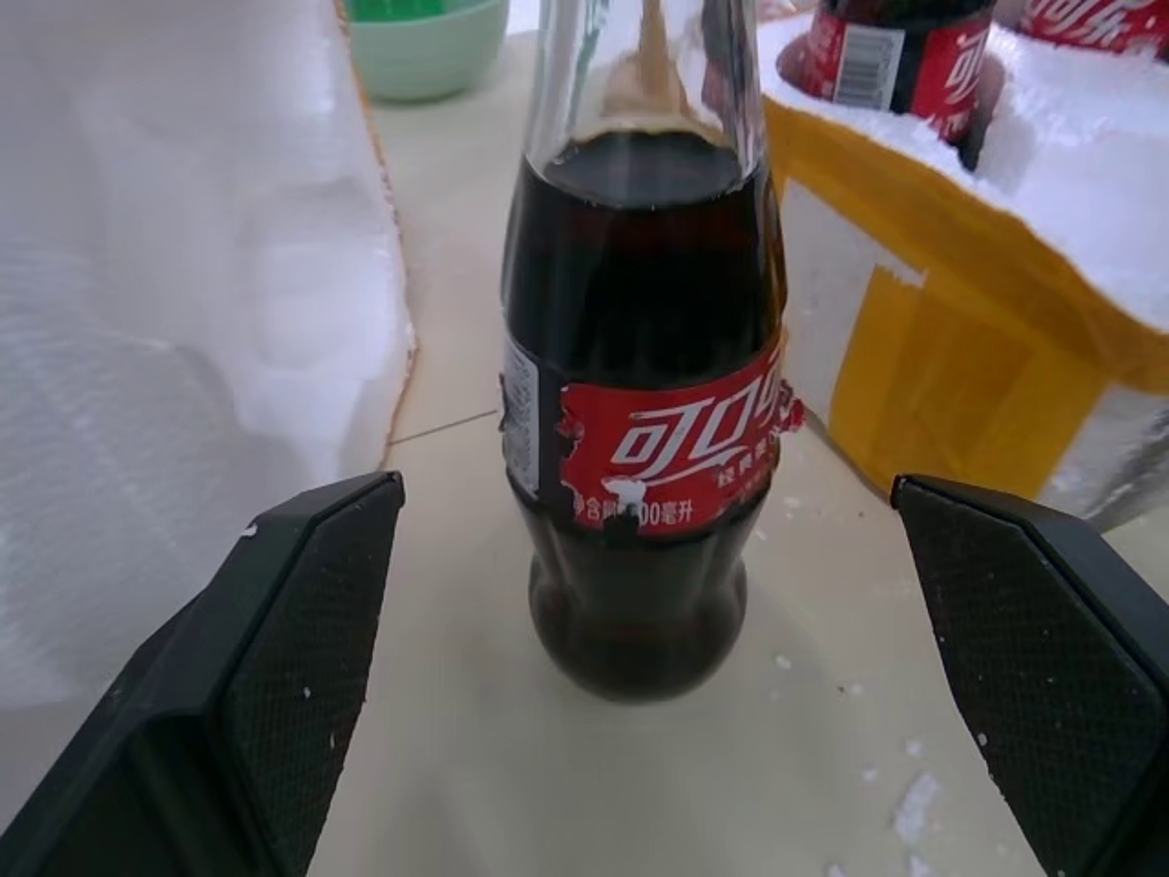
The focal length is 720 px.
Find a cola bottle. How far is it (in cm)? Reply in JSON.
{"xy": [647, 293], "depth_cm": 11.2}
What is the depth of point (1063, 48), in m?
0.229
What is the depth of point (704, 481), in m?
0.132
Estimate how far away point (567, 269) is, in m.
0.114
